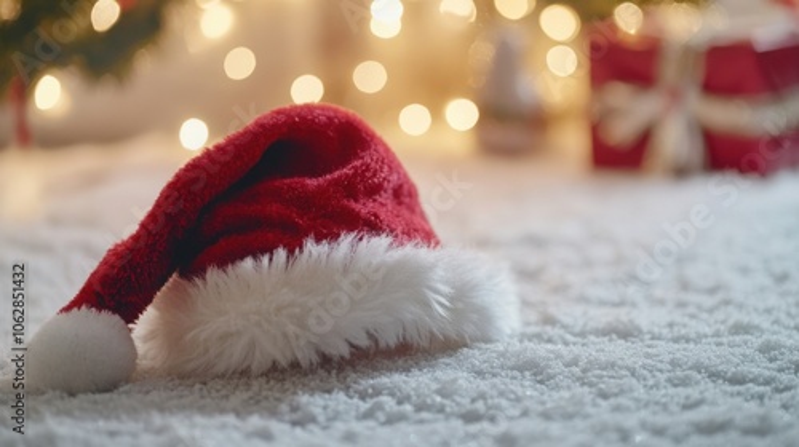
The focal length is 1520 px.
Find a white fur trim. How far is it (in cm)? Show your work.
Position in the image: (323, 308)
Endpoints: (135, 331), (508, 286)
Size in pixels = √((508 - 135)² + (331 - 286)²) = 376 px
Actual size ≈ 26.7 cm
Distance = focal length · actual size / size in pixels = 1520 · 26.7 / 376 = 107.9 cm
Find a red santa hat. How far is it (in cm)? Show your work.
Position in the image: (272, 264)
Endpoints: (32, 340), (483, 259)
Size in pixels = √((483 - 32)² + (340 - 259)²) = 458 px
Actual size ≈ 32.7 cm
Distance = focal length · actual size / size in pixels = 1520 · 32.7 / 458 = 108.5 cm
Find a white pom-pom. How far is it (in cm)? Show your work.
Position in the image: (80, 353)
Endpoints: (26, 363), (133, 344)
Size in pixels = √((133 - 26)² + (363 - 344)²) = 109 px
Actual size ≈ 7.5 cm
Distance = focal length · actual size / size in pixels = 1520 · 7.5 / 109 = 104.6 cm
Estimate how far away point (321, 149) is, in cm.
114.4
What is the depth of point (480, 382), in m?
1.064
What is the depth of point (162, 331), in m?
1.105
